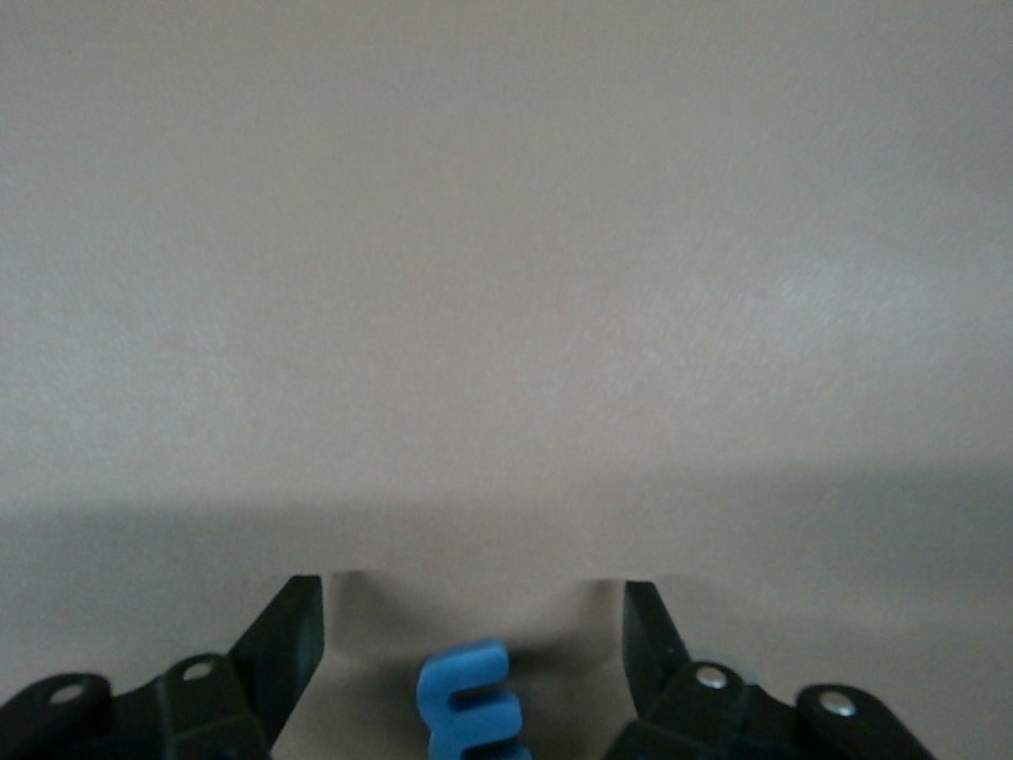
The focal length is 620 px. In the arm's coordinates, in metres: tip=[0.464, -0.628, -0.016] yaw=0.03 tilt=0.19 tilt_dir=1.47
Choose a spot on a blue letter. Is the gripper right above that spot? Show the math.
Blue letter: at (470, 702)
Where the gripper would land: (472, 618)
Offset right in the image ~ 0.000 m
Offset up in the image ~ -0.015 m
Image right, in the arm's axes = (cos(yaw), sin(yaw)) = (cos(0.03), sin(0.03)) = (1.000, 0.030)
Image up, in the arm's axes = (-sin(yaw), cos(yaw)) = (-0.030, 1.000)
Move = offset right * image right + offset up * image up = 0.000 * (1.000, 0.030) + (-0.015) * (-0.030, 1.000) = (0.000, -0.015) m
New position = tip + move = (0.464, -0.628) + (0.000, -0.015) = (0.464, -0.643) m
Length of the move = sqrt(0.000**2 + (-0.015)**2) = 0.015 m
Lined up (within 0.02 m)? 0.015 < 0.02, so yes
